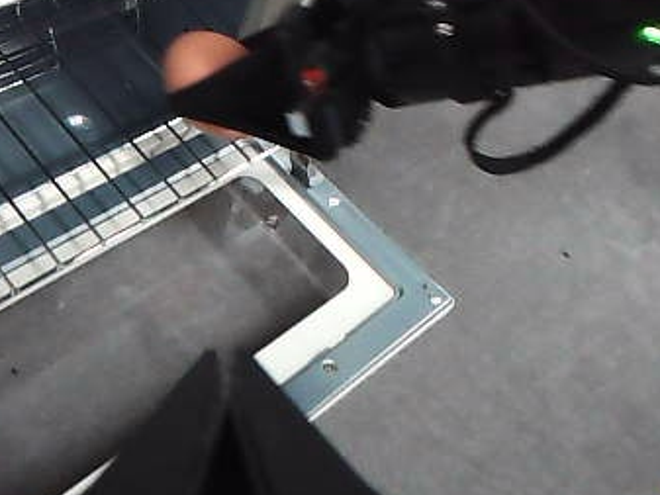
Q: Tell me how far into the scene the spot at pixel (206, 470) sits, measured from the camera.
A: 9.7cm.
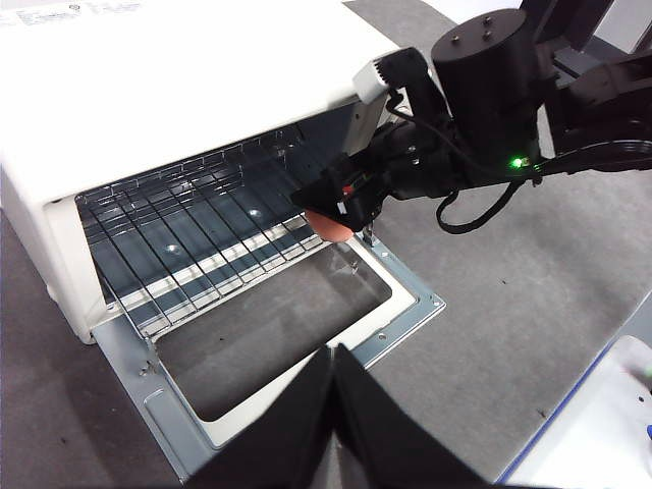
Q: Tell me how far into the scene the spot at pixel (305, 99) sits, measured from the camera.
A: 36.6cm.
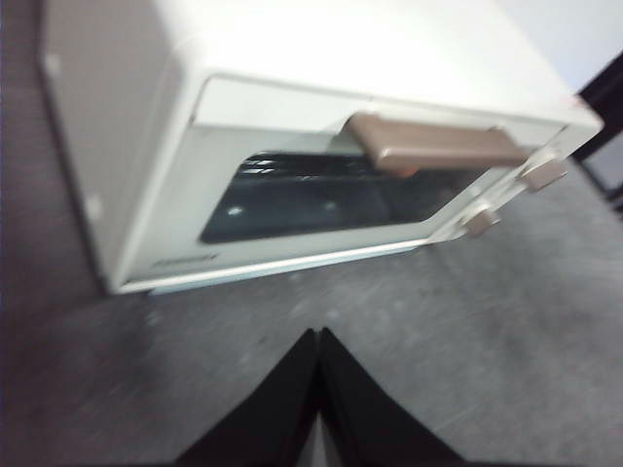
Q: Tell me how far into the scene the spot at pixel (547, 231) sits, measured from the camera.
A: 68.4cm.
